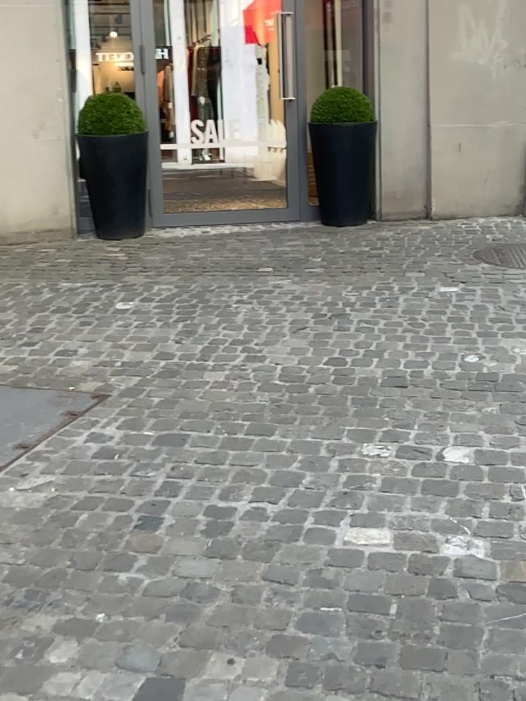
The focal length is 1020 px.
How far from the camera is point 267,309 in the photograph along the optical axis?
4741 millimetres

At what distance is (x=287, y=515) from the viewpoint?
9.40ft

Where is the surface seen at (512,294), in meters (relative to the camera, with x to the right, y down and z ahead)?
(1.19, -0.27, 4.85)

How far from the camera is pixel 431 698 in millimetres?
2097

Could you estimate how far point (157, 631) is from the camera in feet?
7.76

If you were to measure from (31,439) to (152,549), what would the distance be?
0.92 m

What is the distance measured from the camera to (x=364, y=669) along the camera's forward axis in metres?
2.20

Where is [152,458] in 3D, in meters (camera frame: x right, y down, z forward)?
(-0.35, 0.34, 3.28)

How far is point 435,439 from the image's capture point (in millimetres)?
3313

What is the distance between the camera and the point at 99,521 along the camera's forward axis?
2889 mm

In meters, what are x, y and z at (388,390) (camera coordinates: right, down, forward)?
(0.46, 0.15, 3.74)

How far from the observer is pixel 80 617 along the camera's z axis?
95.9 inches

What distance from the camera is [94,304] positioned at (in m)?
4.92
